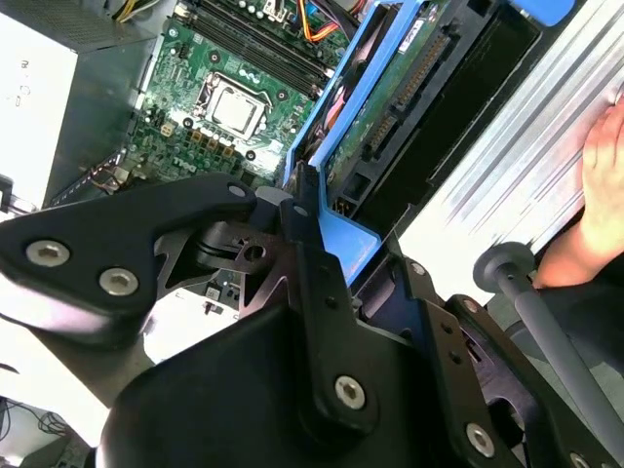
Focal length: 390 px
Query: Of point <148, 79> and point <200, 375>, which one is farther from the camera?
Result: point <148, 79>
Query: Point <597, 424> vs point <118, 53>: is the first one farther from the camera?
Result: Yes
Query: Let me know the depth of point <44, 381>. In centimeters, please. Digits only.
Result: 6.5
